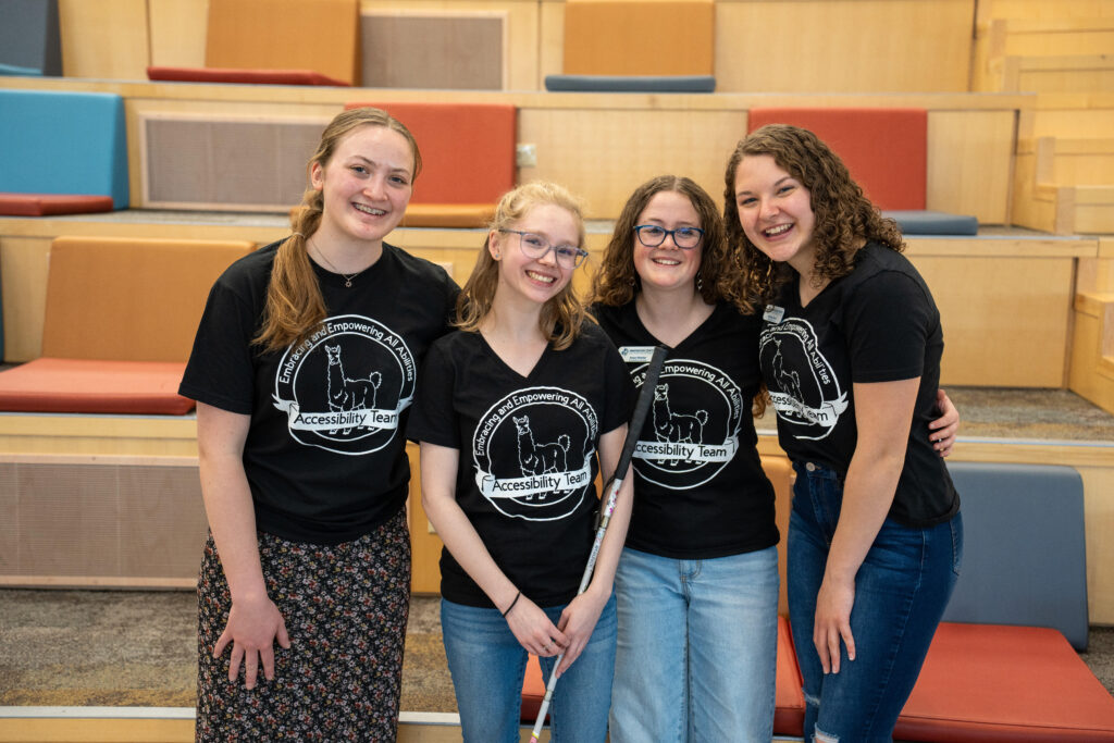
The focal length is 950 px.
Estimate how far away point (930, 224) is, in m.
2.781
